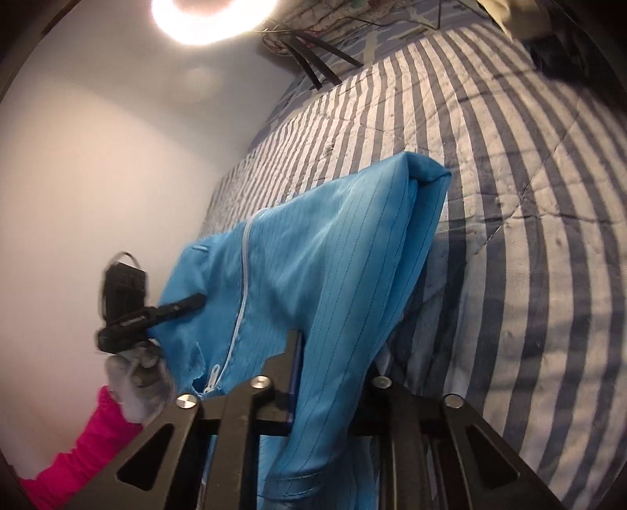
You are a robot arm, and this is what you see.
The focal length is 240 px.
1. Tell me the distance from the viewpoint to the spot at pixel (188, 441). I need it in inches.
Approximately 2 in.
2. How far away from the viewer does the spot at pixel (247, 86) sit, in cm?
About 62 cm.
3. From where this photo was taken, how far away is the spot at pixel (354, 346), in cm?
The depth is 8 cm.
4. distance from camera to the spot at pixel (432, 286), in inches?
I'd estimate 5 in.
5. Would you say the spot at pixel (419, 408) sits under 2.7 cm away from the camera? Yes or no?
No
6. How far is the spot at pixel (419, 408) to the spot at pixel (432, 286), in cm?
The distance is about 8 cm.
